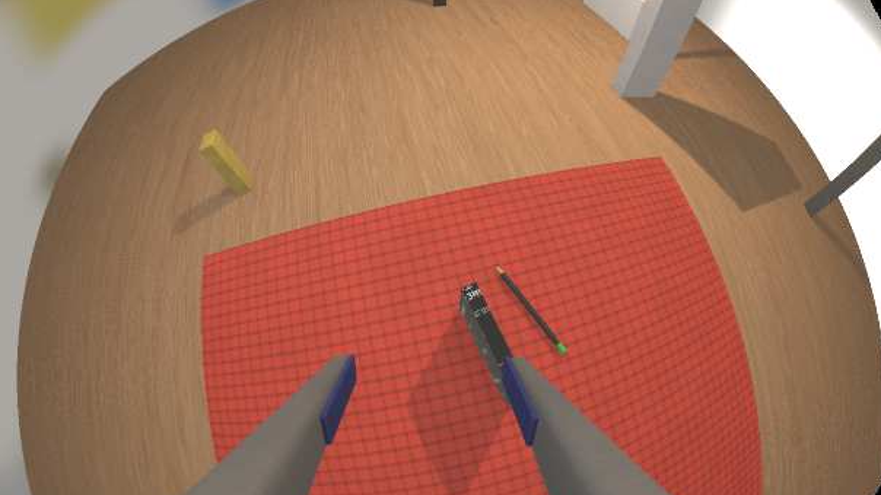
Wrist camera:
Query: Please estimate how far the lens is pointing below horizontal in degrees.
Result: 66
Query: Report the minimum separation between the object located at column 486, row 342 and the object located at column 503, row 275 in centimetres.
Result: 4.9
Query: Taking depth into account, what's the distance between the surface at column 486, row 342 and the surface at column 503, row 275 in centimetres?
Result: 11.5
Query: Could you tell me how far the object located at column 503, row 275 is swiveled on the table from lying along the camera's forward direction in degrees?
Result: 33
